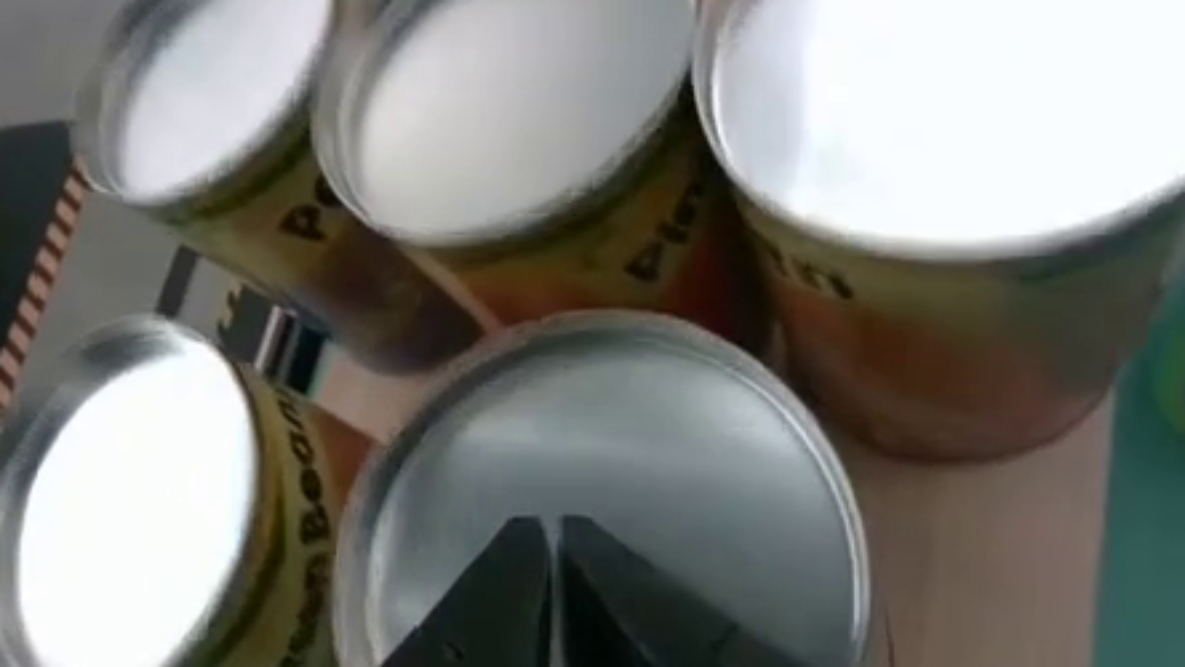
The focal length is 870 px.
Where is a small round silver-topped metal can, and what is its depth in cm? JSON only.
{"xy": [609, 420], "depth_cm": 11.7}
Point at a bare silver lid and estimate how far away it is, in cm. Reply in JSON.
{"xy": [193, 89], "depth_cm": 17.8}
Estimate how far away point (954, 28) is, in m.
0.108
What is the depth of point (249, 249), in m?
0.179
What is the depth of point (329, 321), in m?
0.213
